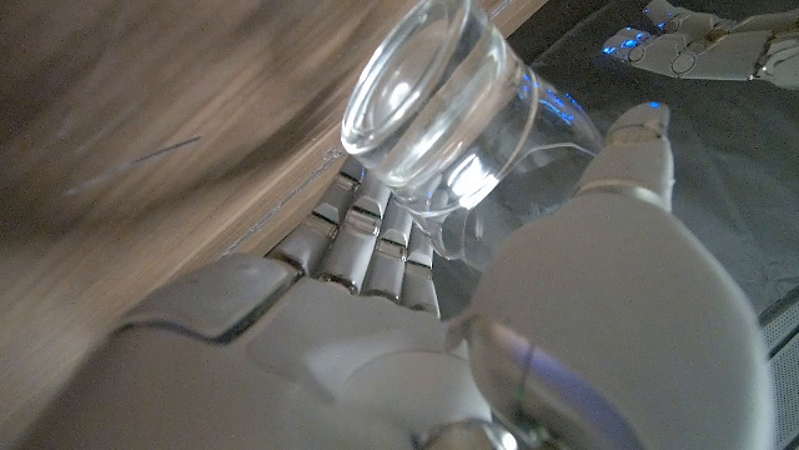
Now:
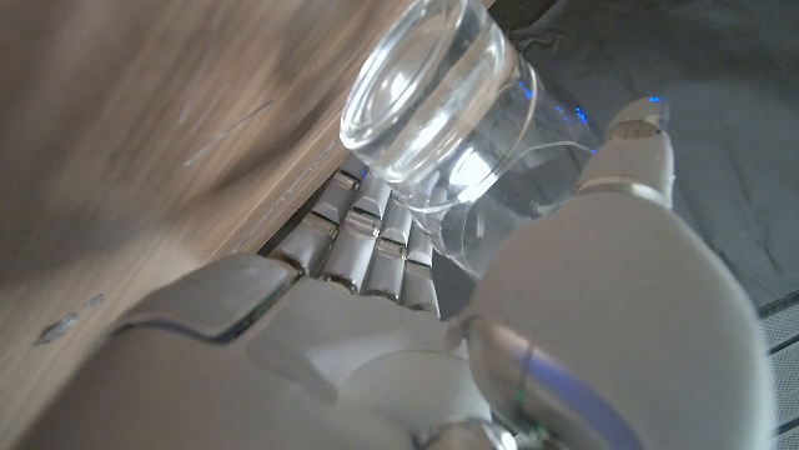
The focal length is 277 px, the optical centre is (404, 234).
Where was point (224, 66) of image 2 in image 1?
[130, 81]
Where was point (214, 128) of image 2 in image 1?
[115, 154]
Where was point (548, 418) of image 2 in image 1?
on the gripper
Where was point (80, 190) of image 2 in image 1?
out of view
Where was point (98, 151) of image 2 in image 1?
out of view
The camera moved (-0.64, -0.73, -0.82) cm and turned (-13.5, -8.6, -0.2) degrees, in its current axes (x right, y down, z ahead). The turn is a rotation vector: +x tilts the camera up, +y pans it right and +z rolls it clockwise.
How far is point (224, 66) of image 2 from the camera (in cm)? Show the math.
Same point in image 1: (130, 81)
Lens distortion: small, but non-square pixels can throw off triangulation
Depth by eye ≈ 6.8 cm
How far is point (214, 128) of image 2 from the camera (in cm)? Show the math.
Same point in image 1: (115, 154)
Lens distortion: small
With the camera's turn undone = (115, 154) rotated by (13.5, 8.6, 0.2) degrees = (170, 93)
Shift in x = 170 - 214 = -44 px
Pixels from centre = 170 - 404 = -234 px
Depth = (focal length × move right - pixels from centre × move ahead) / shift = (277 × (-0.64) - (-234) × (-0.82)) / (-44) = (-177.28 - 191.88) / (-44) = -369.16 / (-44) = 8.4 cm
